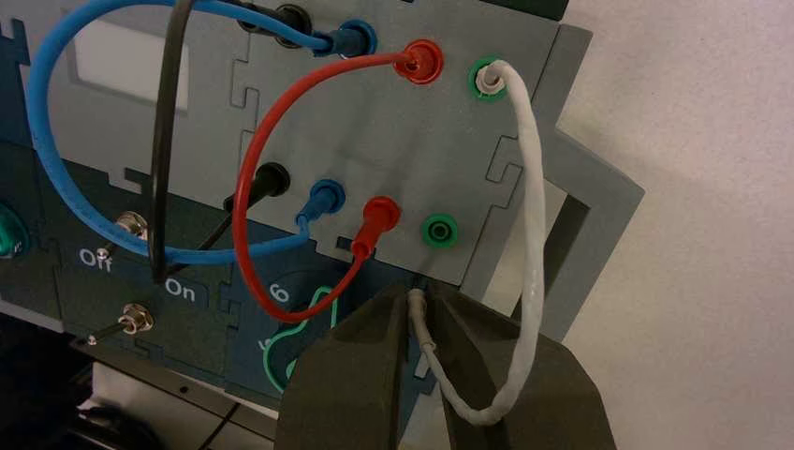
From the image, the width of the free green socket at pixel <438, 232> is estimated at 13 mm.
